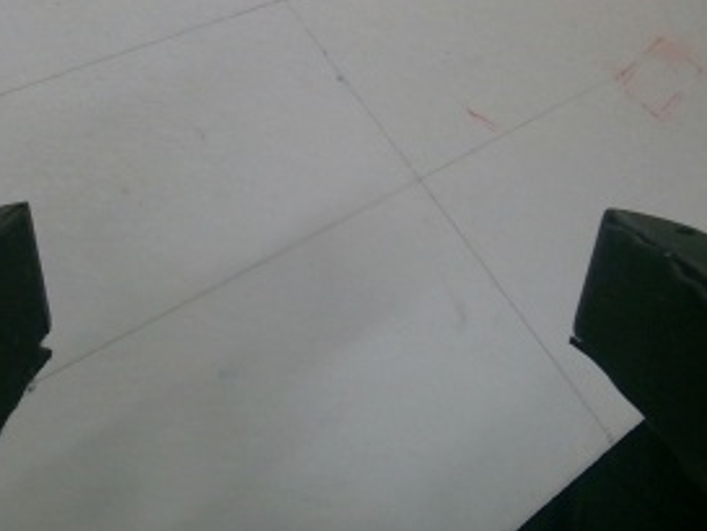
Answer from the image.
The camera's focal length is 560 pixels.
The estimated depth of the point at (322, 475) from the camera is 0.159 m.
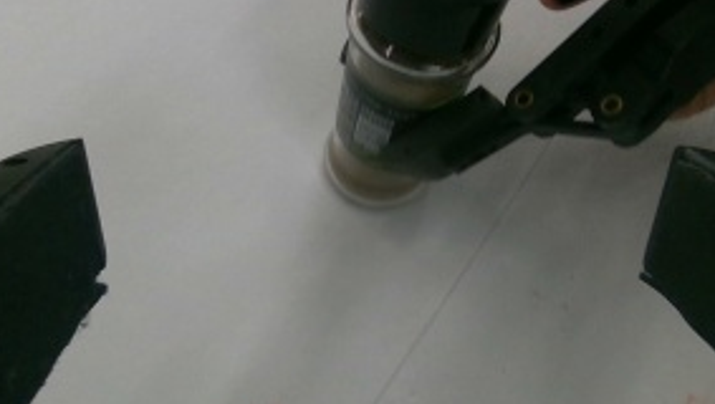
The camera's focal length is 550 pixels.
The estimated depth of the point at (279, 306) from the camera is 0.185 m.
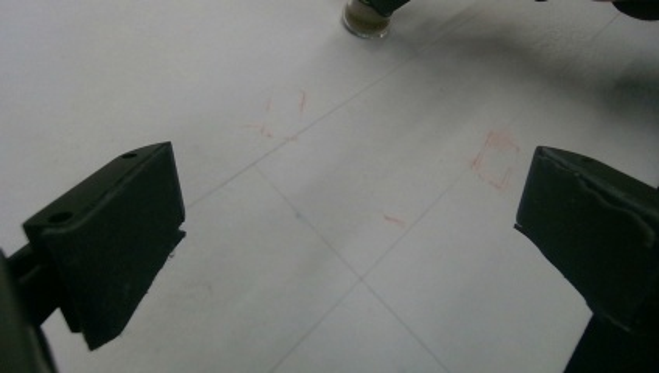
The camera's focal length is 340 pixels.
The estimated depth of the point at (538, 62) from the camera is 0.299 m.
